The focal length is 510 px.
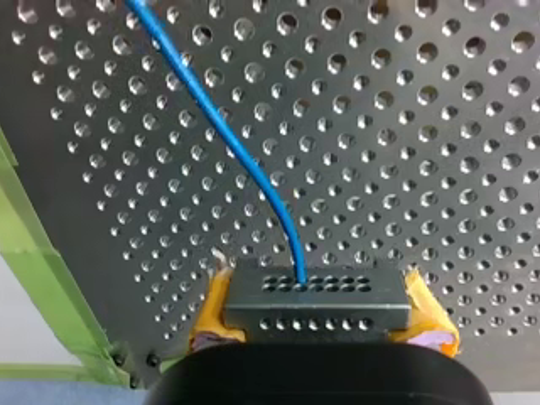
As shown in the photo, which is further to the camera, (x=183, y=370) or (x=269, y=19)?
(x=269, y=19)

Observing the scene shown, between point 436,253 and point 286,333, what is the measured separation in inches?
8.06

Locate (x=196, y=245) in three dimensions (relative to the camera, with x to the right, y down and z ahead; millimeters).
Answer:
(-46, 27, 321)

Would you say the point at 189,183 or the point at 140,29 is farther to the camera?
the point at 189,183

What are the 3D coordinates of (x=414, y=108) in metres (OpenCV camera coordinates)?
(0.069, -0.045, 0.241)

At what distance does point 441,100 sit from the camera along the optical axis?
23.7cm

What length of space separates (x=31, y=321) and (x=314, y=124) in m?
0.285

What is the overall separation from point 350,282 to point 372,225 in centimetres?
17.2

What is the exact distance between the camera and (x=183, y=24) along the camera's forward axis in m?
0.238

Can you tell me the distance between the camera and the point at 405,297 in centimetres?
11.1

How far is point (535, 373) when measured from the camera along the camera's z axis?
0.342 m

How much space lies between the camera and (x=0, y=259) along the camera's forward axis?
0.361 metres

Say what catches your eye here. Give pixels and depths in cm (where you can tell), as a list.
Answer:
- connector [314,299]: 11.2 cm
- blue cable [225,137]

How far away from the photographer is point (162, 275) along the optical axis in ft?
1.129

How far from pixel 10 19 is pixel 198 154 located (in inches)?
4.19

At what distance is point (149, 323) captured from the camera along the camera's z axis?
377mm

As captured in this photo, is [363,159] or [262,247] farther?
[262,247]

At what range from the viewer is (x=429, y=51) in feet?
0.744
